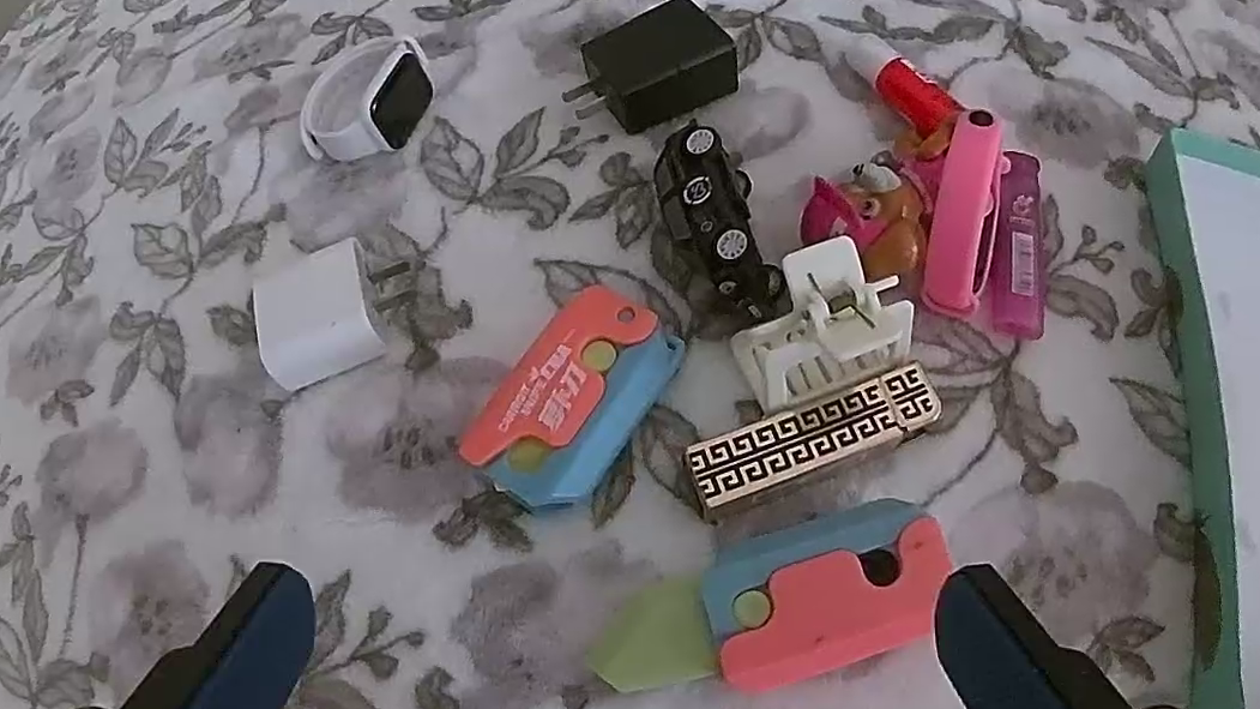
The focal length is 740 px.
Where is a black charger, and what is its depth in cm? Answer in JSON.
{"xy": [657, 64], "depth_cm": 26.9}
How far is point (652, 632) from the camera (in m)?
0.192
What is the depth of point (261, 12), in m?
0.367
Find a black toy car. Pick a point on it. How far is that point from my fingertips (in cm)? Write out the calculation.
Where the fingertips would meet: pixel (618, 550), depth ≈ 13.1 cm
Black toy car: pixel (709, 216), depth ≈ 23.1 cm
Forward = object depth − fingertip depth = 23.1 − 13.1 = 10.0 cm
Right of the fingertips ≈ 2.9 cm
Down from the fingertips ≈ -8.0 cm
Distance = √(forward² + right² + down²) = √(10.0² + 2.9² + (-8.0)²) = 13.1 cm
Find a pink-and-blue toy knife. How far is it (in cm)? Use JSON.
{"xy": [823, 594], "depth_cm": 18.6}
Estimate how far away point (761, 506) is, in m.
0.218
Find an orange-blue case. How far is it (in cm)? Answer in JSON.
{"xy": [573, 408], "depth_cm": 21.7}
